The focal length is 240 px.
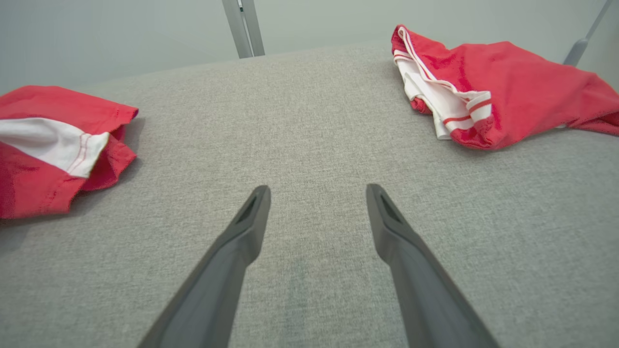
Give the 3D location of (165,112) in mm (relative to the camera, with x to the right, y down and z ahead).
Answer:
(-162, -68, 264)

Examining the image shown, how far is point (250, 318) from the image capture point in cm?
12.8

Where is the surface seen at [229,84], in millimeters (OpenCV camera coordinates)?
(-101, -111, 299)

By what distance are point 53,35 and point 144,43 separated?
0.779ft

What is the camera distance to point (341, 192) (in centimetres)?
17.1

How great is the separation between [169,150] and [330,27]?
0.591 m

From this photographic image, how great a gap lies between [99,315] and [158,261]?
1.65 inches

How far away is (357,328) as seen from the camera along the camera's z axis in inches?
4.80

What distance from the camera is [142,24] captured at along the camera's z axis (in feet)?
1.948

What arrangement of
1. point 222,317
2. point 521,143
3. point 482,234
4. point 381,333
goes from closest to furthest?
point 222,317, point 381,333, point 482,234, point 521,143

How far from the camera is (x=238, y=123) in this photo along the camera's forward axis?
234mm

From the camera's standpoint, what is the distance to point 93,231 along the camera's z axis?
0.166 meters

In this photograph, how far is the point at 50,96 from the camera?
21.3cm

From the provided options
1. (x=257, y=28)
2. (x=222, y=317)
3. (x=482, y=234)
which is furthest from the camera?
(x=257, y=28)

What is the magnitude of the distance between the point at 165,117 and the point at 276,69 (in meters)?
0.153

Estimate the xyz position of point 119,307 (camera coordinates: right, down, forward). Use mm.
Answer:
(-112, 79, 135)

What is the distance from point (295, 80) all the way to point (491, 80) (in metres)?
0.199

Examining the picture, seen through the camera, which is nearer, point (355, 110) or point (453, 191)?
point (453, 191)

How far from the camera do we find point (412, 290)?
6.3 cm

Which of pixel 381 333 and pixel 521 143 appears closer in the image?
pixel 381 333

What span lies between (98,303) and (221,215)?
0.283ft

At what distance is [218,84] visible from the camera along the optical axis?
30.2cm

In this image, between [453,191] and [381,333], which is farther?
[453,191]
